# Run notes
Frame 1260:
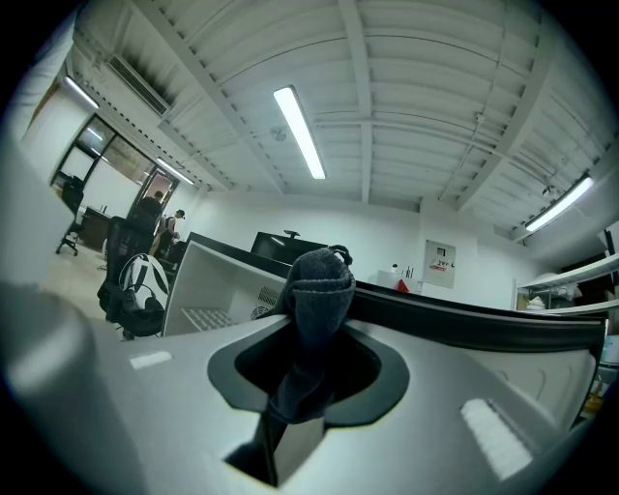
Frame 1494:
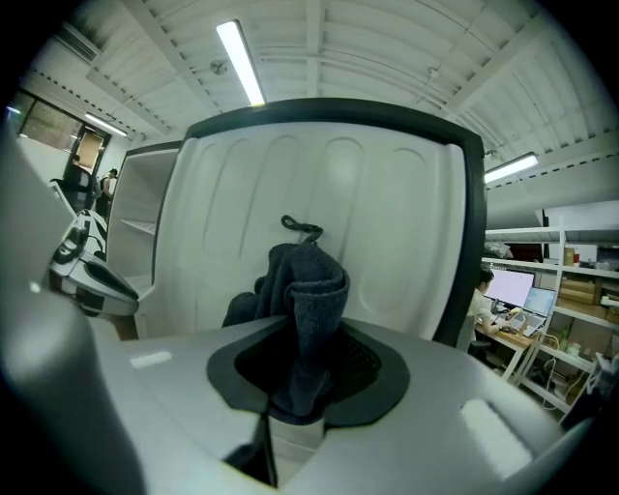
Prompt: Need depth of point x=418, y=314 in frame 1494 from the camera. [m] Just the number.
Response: 0.10

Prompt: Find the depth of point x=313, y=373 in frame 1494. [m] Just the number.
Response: 0.07

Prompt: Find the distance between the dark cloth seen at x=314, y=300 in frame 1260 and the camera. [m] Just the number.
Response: 0.06

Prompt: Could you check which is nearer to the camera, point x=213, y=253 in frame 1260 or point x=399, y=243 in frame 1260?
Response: point x=213, y=253 in frame 1260

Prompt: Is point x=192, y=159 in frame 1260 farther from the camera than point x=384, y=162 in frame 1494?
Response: Yes

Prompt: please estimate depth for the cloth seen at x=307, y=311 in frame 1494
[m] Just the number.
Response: 0.06

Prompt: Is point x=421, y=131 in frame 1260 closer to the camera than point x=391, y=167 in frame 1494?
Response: No

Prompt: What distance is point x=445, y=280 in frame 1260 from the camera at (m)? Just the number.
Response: 1.51

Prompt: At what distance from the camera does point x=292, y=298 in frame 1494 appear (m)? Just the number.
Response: 0.07

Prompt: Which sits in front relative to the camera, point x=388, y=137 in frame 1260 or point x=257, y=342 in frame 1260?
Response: point x=257, y=342 in frame 1260

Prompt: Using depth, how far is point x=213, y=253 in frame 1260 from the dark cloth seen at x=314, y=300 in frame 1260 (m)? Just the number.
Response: 0.31

